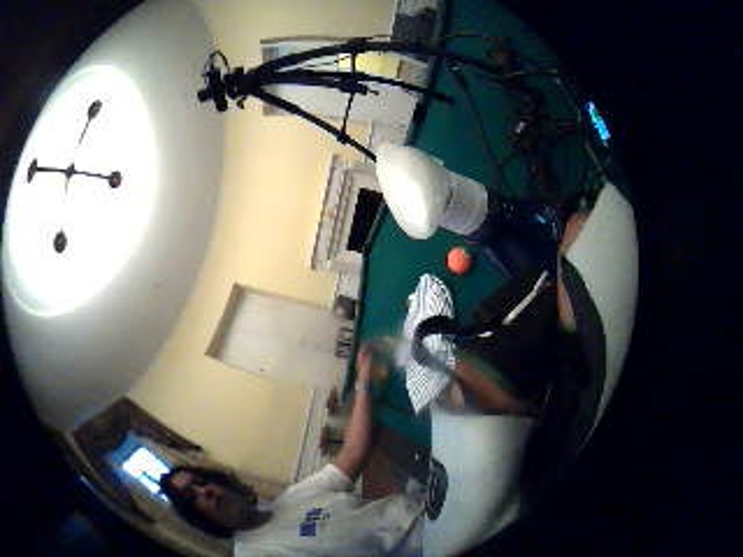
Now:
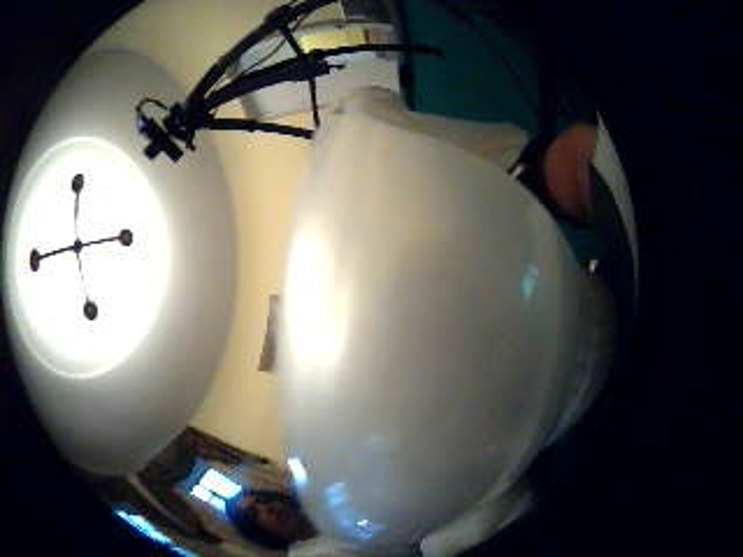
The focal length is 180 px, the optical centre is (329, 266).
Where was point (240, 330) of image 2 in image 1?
[196, 311]
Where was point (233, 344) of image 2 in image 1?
[185, 323]
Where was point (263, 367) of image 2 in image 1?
[212, 353]
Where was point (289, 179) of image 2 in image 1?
[285, 177]
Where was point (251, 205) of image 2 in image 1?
[242, 190]
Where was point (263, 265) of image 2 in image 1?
[236, 252]
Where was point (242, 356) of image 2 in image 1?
[192, 337]
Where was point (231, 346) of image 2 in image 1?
[182, 325]
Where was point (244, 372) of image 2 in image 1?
[190, 354]
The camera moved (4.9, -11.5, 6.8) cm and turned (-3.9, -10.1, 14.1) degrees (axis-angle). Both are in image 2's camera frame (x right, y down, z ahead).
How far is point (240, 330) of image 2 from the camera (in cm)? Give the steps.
In image 1: (196, 311)
Lens distortion: too large to triangulate
Depth ≈ 340.9 cm
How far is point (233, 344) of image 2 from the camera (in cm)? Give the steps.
In image 1: (185, 323)
Lens distortion: too large to triangulate
Depth ≈ 314.8 cm
